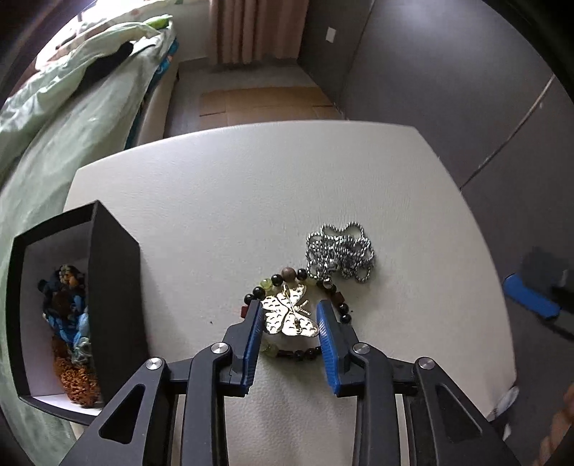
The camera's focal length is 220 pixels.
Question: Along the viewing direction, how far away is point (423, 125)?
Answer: Estimated at 50.3 centimeters.

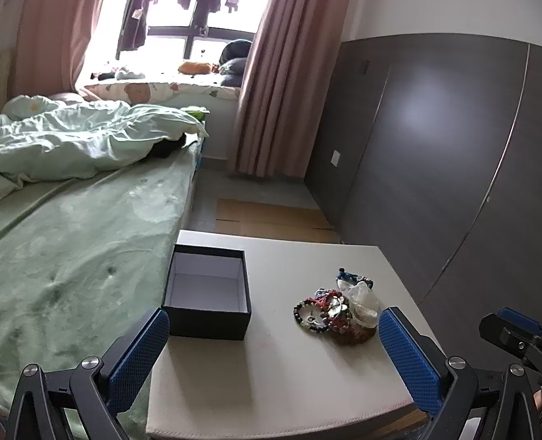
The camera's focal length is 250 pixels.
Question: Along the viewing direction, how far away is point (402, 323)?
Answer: Estimated at 8.5 centimeters.

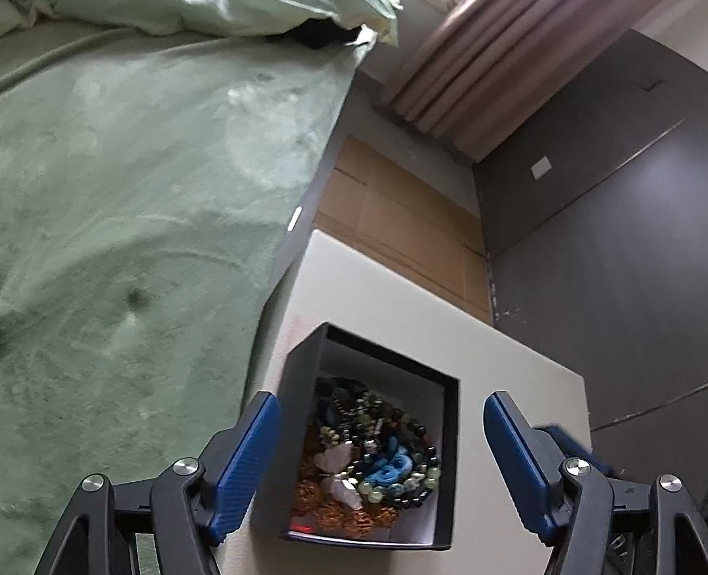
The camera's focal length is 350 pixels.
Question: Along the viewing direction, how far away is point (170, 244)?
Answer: Estimated at 21.3 centimeters.

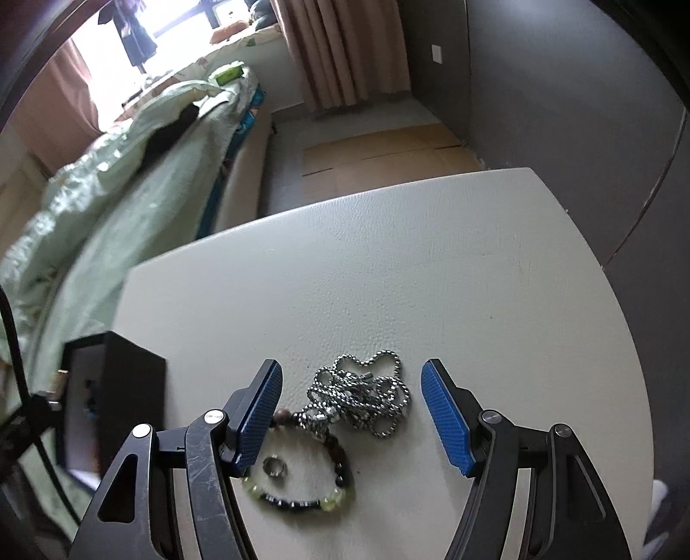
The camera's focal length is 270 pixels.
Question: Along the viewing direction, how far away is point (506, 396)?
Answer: Estimated at 10.9 centimeters.

